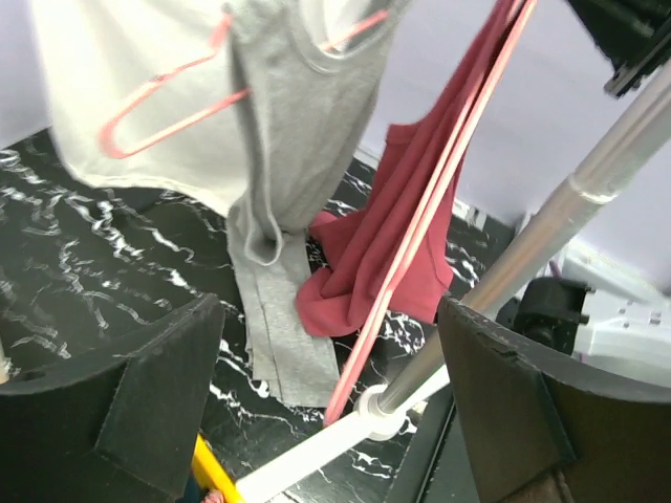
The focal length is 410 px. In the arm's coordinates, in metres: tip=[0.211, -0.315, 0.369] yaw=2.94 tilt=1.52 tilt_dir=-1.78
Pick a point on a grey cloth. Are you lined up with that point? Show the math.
Grey cloth: pixel (306, 112)
Going straight down, the gripper lands at: (263, 472)
Error right in the picture ≈ -0.011 m, ignoring height (the point only appears right of the landing spot because of the viewpoint)
Error up in the picture ≈ 0.214 m
Picture right, in the arm's axes = (cos(yaw), sin(yaw)) = (cos(2.94), sin(2.94)) = (-0.980, 0.200)
Picture up, in the arm's axes = (-sin(yaw), cos(yaw)) = (-0.200, -0.980)
Move = error right × picture right + error up × picture up = -0.011 × (-0.980, 0.200) + 0.214 × (-0.200, -0.980) = (-0.032, -0.212) m
New position = tip + move = (0.211, -0.315) + (-0.032, -0.212) = (0.179, -0.527) m
Length of the move = √((-0.032)² + (-0.212)²) = 0.214 m
Lined up (within 0.02 m)? 0.214 ≥ 0.02, so no
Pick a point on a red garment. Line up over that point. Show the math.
Red garment: pixel (346, 309)
Going straight down, the gripper lands at: (263, 472)
Error right in the picture ≈ 0.072 m
Error up in the picture ≈ 0.165 m
Picture right, in the arm's axes = (cos(yaw), sin(yaw)) = (cos(2.94), sin(2.94)) = (-0.980, 0.200)
Picture up, in the arm's axes = (-sin(yaw), cos(yaw)) = (-0.200, -0.980)
Move = error right × picture right + error up × picture up = 0.072 × (-0.980, 0.200) + 0.165 × (-0.200, -0.980) = (-0.104, -0.147) m
New position = tip + move = (0.211, -0.315) + (-0.104, -0.147) = (0.107, -0.462) m
Length of the move = √((-0.104)² + (-0.147)²) = 0.180 m
Lined up before moving (within 0.02 m)? 0.180 ≥ 0.02, so no
